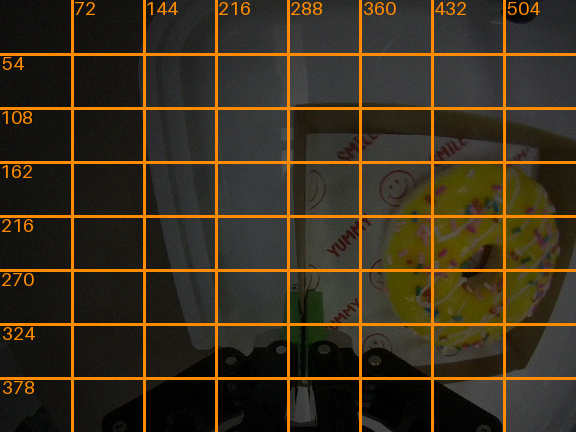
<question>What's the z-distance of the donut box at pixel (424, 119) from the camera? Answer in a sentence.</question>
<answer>Measured from the camera, the donut box at pixel (424, 119) is 0.121 m away.</answer>
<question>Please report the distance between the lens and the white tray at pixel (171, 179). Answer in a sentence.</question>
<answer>From where the picture was taken, the white tray at pixel (171, 179) is about 0.134 m away.</answer>
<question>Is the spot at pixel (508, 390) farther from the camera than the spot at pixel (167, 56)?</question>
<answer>Yes</answer>
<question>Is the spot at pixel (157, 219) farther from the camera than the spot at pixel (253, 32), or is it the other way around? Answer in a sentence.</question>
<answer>Looking at the spot at pixel (157, 219) and the spot at pixel (253, 32), the one further back is the spot at pixel (157, 219).</answer>
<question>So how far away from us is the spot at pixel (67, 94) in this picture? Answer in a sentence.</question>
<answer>From where the picture was taken, the spot at pixel (67, 94) is about 0.151 m away.</answer>
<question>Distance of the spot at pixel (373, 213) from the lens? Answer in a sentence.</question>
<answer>The spot at pixel (373, 213) has a depth from the camera of 0.152 m.</answer>
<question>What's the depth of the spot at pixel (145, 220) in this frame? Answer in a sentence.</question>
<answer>From the viewpoint of this photo, the spot at pixel (145, 220) is 0.171 m away.</answer>
